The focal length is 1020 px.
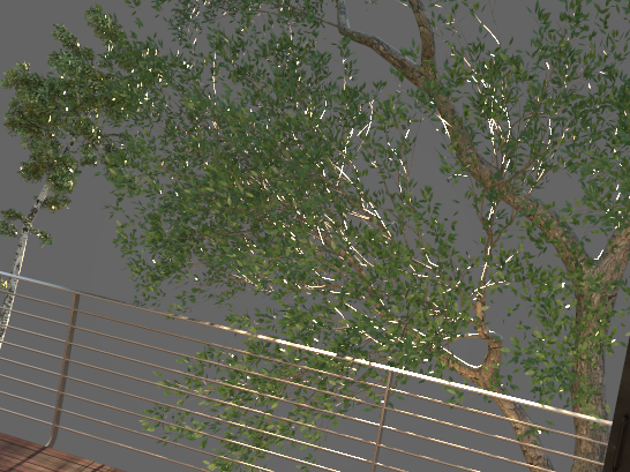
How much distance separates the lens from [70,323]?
505cm

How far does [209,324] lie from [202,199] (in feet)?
17.5

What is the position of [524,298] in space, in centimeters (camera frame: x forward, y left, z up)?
(733, -152, -45)

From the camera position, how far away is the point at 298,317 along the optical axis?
7479 mm

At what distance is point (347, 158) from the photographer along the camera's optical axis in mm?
8308

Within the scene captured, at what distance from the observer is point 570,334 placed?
7.31m

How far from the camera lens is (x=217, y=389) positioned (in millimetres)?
8862

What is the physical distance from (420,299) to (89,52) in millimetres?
18539

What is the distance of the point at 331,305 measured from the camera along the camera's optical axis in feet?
24.5

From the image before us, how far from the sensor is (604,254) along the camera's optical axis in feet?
39.3

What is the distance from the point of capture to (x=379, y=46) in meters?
12.0

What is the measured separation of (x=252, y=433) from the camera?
8.45 m

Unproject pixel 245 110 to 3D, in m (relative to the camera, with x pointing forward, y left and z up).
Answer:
(7.64, 0.51, 0.93)

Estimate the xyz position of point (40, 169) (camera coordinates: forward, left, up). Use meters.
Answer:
(24.66, 6.43, 1.57)
